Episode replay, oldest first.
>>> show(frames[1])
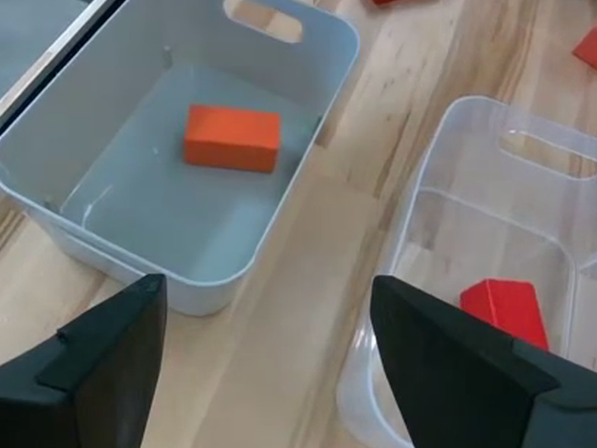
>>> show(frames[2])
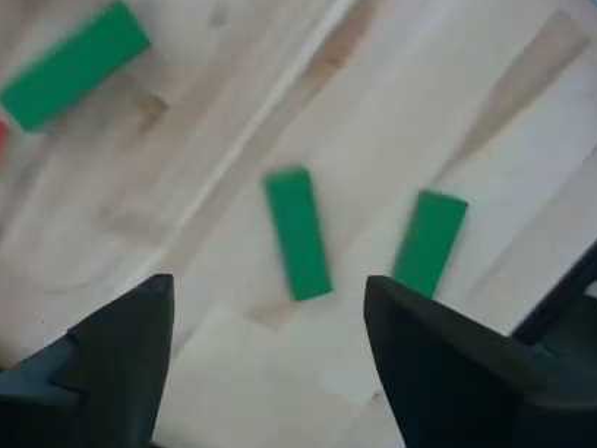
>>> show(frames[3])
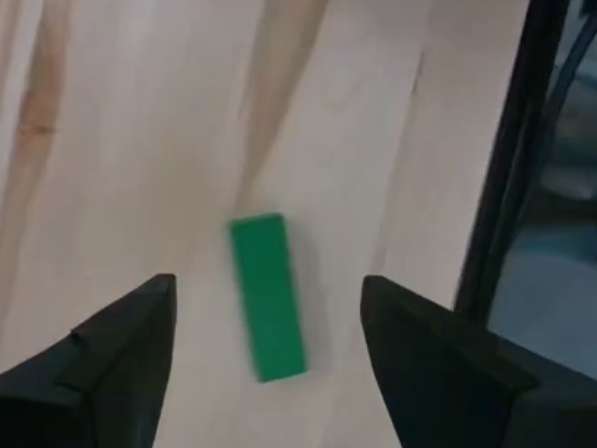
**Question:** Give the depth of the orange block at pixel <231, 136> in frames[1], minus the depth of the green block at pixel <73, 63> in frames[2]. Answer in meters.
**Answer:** 0.083 m

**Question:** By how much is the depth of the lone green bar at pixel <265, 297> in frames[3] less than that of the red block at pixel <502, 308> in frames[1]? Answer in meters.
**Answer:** 0.041 m

